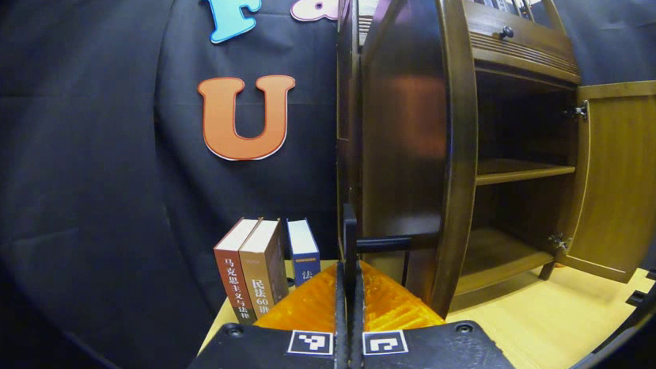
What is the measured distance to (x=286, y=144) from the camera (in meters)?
0.749

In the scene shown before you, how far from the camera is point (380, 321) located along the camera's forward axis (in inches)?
3.50

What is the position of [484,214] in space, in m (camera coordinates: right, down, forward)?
(0.517, 0.133, 0.729)

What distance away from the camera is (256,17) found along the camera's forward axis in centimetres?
64.1

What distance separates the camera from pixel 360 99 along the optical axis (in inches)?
12.87

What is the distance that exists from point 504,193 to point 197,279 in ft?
3.661

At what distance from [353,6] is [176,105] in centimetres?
63.8

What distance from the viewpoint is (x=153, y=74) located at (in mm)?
561

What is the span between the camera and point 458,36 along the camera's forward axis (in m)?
0.111

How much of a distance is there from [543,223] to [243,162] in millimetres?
892

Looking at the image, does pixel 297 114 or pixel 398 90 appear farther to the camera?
pixel 297 114

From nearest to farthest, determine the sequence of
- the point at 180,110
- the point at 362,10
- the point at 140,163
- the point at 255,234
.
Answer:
the point at 362,10 < the point at 255,234 < the point at 140,163 < the point at 180,110

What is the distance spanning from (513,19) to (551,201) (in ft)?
1.670

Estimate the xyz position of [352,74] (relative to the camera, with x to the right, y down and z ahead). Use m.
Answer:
(0.032, -0.171, 0.317)

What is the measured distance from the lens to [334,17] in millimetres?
671

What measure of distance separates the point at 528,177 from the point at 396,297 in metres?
0.433

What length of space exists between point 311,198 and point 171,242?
1.594 ft

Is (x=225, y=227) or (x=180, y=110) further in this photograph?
(x=225, y=227)

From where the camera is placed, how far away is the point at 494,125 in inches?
25.90

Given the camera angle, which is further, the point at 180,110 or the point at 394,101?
the point at 180,110

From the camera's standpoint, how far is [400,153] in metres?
0.204

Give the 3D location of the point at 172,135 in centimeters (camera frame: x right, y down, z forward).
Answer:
(-49.5, -15.6, 67.5)

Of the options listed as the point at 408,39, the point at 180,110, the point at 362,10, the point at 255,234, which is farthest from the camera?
the point at 180,110
